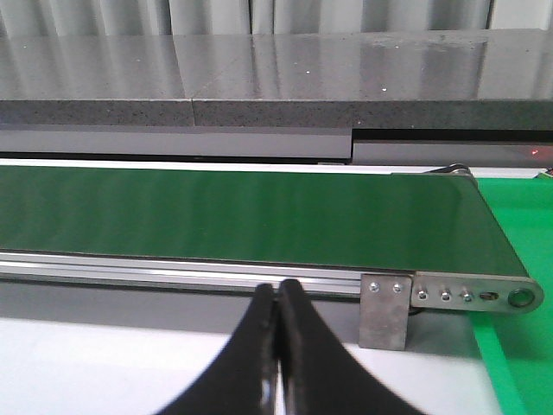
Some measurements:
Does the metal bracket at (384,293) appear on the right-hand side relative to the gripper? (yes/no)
yes
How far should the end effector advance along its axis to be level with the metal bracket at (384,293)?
Still 152 mm.
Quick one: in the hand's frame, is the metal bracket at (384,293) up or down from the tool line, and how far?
It's 93 mm down in the gripper's frame.
